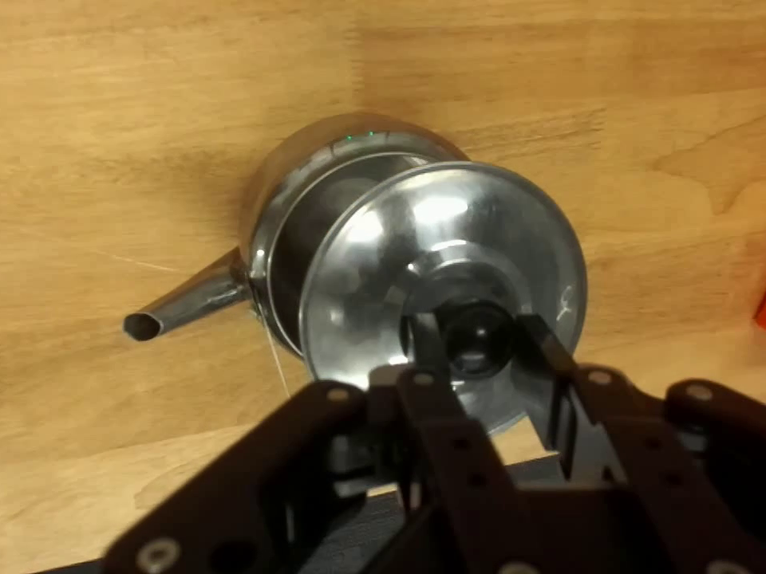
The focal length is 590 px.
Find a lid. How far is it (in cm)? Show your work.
Position in the image: (453, 236)
Edges: (302, 292), (577, 244)
Size in the image = √((577 − 302)² + (292 − 244)²) = 279 px
Physical size ≈ 8.9 cm
Distance from the camera = focal length × physical size / size in the image = 590 × 8.9 / 279 = 18.8 cm
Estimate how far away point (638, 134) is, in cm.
31.7
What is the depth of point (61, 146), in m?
0.253
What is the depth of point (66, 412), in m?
0.299
